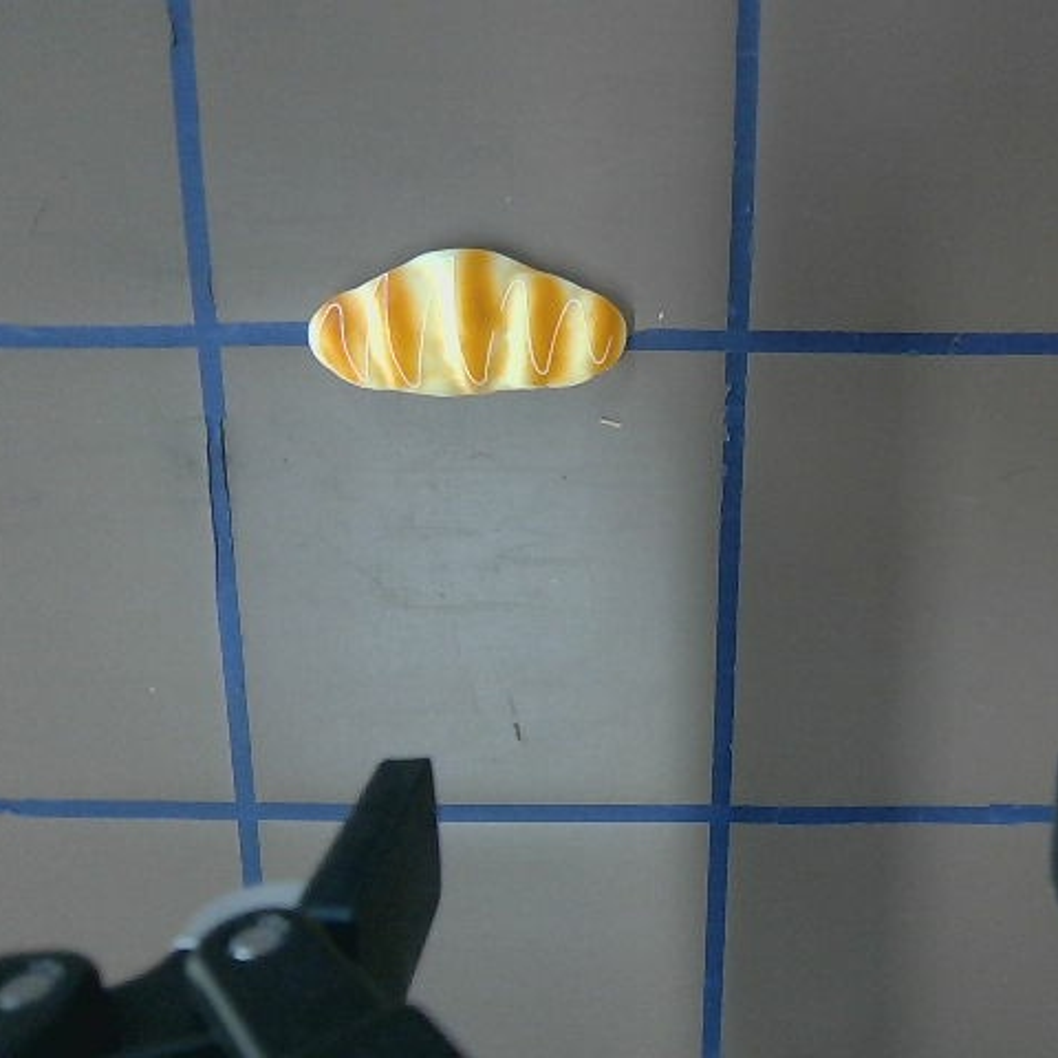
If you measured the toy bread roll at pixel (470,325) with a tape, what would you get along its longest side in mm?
135mm
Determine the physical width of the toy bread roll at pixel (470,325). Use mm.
60mm
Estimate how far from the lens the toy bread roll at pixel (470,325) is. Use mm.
431mm
